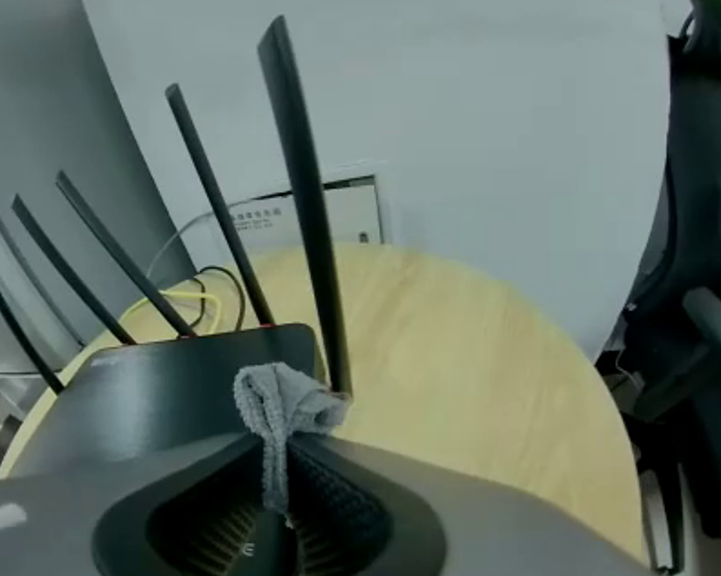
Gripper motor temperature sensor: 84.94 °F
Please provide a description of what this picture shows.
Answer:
A gripper holds a piece of grey cloth above a rounded, light wood-coloured table, on which a black router with several upright antennas stands near a pale wall.
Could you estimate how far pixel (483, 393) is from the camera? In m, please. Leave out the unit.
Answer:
0.18
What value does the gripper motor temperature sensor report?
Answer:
84.94 °F
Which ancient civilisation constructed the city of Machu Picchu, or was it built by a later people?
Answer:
Machu Picchu was built by the Inca in the fifteenth century, which is later than the ancient period.
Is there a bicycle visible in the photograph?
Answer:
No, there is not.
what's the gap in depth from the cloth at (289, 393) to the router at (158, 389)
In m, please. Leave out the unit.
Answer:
0.05
